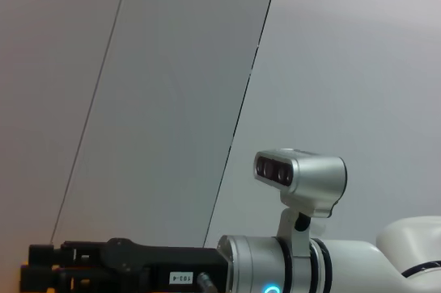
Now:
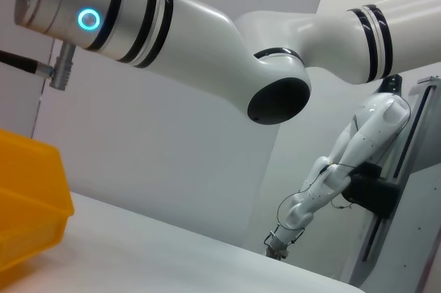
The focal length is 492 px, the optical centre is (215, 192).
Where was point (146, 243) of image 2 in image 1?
out of view
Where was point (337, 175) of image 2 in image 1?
out of view
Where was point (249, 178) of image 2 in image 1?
out of view
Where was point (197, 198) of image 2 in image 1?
out of view
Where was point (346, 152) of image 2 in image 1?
out of view
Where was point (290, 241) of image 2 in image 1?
out of view
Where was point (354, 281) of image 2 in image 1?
out of view
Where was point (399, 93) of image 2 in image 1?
out of view
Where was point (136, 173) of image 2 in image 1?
out of view
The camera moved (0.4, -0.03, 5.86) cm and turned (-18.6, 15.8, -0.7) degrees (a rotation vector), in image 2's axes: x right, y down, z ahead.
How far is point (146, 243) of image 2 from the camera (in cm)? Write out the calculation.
In image 1: out of view, so can't triangulate
Depth: about 68.5 cm
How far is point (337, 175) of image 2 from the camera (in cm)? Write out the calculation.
In image 1: out of view, so can't triangulate
Depth: about 186.0 cm
